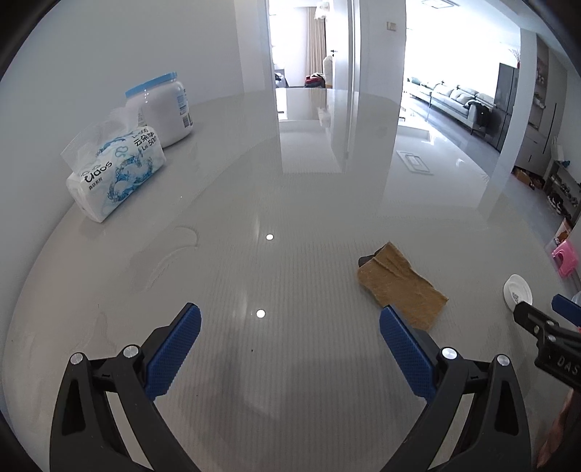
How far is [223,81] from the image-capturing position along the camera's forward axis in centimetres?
140.3

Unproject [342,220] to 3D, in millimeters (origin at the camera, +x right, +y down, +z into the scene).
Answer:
(49, -21, 205)

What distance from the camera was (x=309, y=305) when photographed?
0.493 feet

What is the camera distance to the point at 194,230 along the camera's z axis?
0.680ft

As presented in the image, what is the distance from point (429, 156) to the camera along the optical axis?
1.010 feet

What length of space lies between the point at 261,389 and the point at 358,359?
0.205 ft

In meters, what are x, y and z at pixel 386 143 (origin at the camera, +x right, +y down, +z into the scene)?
(0.166, -0.173, 0.335)

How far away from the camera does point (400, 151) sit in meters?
0.313

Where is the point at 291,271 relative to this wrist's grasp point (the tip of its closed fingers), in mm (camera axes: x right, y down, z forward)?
(1, -13, 40)

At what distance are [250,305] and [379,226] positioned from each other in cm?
13.5

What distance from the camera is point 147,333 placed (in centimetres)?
13.5

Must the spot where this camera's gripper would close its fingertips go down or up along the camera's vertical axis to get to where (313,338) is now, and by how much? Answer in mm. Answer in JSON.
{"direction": "down", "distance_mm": 27}

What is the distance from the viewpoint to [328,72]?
2.604 m

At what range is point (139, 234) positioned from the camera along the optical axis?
8.27 inches

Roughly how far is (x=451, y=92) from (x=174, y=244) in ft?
19.417

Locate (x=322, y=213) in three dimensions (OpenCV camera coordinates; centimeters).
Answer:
(3.1, -2.8, 21.4)

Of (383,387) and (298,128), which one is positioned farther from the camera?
(298,128)

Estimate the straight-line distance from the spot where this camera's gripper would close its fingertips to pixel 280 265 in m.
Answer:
0.048

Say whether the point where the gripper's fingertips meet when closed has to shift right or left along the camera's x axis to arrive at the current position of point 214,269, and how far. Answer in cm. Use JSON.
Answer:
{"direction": "left", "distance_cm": 6.2}

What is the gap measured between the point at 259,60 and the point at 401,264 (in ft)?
6.852

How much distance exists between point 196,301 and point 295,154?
241 millimetres

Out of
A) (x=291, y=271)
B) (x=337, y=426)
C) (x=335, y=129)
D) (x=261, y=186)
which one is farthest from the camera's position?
(x=335, y=129)

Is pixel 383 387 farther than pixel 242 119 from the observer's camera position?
No

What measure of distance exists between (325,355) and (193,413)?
0.094 metres

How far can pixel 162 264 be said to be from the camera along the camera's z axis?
0.590ft

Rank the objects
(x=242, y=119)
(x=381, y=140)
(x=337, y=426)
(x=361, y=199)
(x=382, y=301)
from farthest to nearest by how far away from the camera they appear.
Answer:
(x=242, y=119) > (x=381, y=140) > (x=361, y=199) > (x=382, y=301) > (x=337, y=426)
